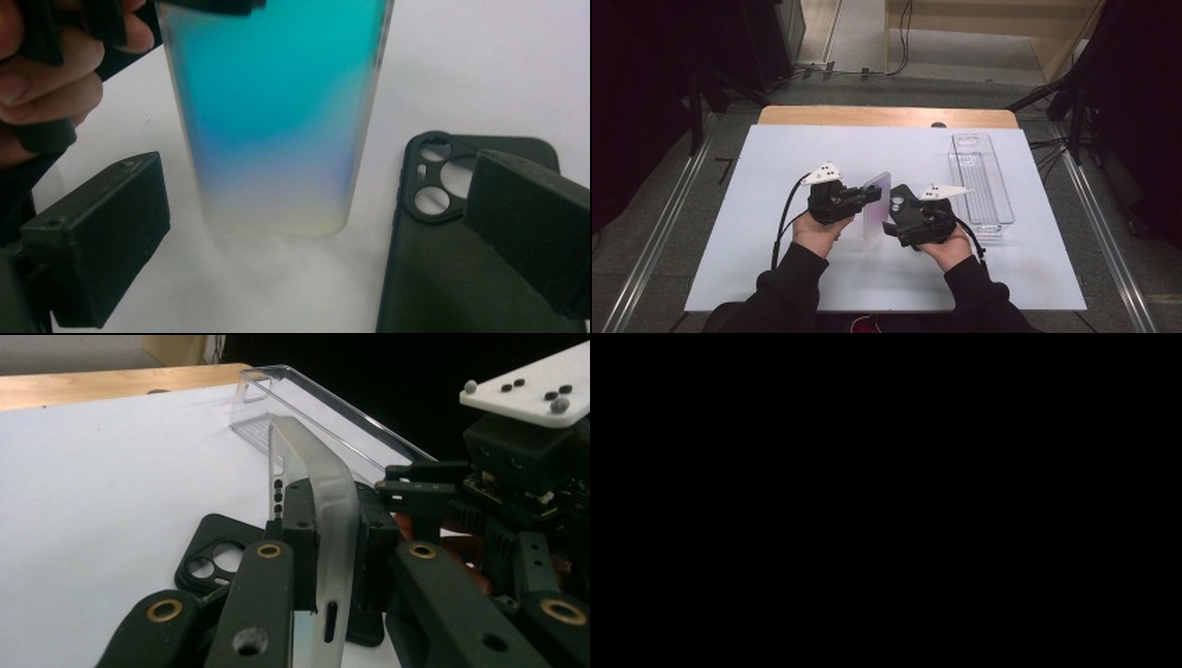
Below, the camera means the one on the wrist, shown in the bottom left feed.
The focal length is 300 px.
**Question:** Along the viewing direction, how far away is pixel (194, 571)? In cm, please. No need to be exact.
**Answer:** about 22 cm

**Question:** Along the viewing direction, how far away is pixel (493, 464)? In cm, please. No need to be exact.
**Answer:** about 16 cm

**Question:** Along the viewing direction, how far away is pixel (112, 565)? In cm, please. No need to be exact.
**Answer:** about 21 cm

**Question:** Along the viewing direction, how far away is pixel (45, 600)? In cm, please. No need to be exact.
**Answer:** about 18 cm

